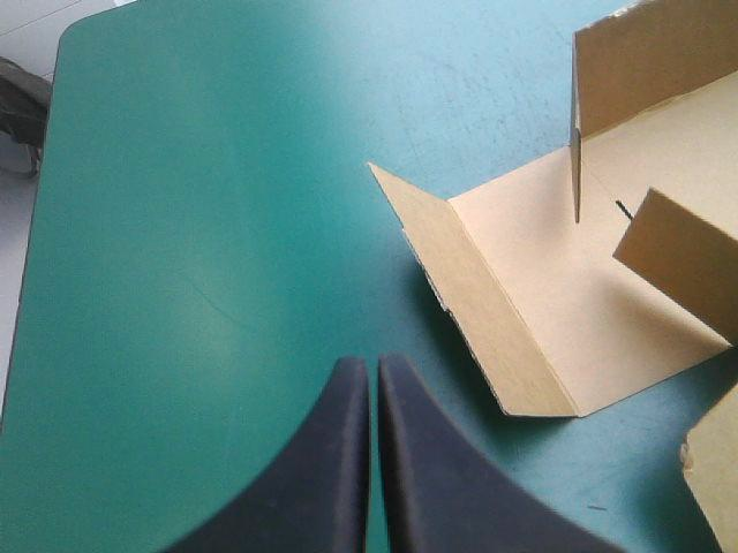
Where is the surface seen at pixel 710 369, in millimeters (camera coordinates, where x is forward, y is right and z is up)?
(345, 207, -73)

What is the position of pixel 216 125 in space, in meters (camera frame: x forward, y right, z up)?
(0.546, -0.142, 0.118)

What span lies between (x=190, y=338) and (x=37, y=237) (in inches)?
7.91

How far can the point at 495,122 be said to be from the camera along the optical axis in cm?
47.6

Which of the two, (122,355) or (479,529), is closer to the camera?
(479,529)

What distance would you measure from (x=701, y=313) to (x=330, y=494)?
345 millimetres

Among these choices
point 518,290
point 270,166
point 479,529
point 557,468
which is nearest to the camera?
point 479,529

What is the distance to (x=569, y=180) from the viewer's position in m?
0.43

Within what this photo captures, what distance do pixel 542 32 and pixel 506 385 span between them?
35.3 centimetres

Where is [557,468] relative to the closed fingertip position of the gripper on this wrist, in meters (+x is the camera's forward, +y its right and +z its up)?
(0.216, 0.111, -0.097)

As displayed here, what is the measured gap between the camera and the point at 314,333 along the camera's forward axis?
0.41m

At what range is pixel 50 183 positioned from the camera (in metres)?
0.55

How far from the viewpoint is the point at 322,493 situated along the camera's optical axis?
0.230 ft

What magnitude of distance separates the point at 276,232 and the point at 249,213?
0.03 meters

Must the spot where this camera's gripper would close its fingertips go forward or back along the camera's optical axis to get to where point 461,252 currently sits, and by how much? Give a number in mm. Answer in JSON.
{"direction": "forward", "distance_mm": 265}

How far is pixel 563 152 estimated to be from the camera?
0.45 metres

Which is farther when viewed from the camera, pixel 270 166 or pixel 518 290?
pixel 270 166

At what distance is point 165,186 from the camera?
52.0 centimetres

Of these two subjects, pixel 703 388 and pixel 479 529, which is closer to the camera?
pixel 479 529

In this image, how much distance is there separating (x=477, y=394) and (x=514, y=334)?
0.151 feet

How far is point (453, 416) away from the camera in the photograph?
36.3 cm

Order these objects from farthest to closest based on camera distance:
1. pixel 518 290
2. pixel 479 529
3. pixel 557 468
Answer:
pixel 518 290 > pixel 557 468 > pixel 479 529

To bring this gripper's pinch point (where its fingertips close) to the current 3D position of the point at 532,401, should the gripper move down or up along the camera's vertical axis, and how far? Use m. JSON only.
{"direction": "down", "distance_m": 0.052}

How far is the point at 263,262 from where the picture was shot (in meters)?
0.45

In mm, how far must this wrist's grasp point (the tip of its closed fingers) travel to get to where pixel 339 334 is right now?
291

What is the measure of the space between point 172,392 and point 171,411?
0.047ft

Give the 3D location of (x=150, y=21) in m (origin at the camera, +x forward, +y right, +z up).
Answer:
(0.656, -0.244, 0.259)
